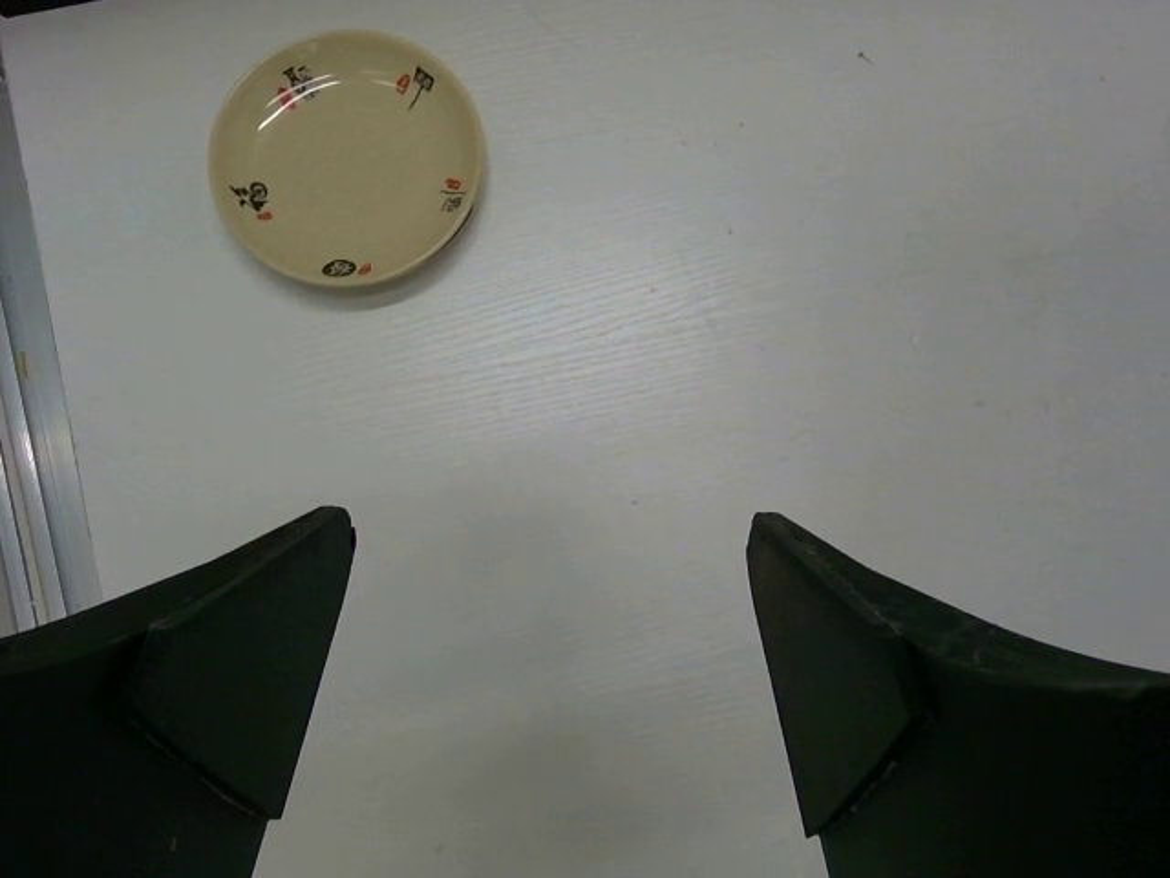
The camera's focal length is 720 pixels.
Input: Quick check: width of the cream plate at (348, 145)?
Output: Probably around 15.3 cm.
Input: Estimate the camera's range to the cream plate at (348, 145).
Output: Its depth is about 41.5 cm.
